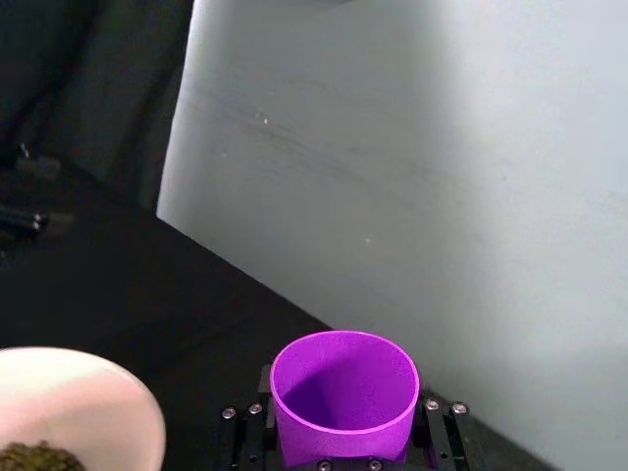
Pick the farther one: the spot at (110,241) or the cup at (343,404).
spot at (110,241)

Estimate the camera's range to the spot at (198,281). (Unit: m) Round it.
0.51

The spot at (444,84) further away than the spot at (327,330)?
Yes.

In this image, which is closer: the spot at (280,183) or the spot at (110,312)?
spot at (110,312)

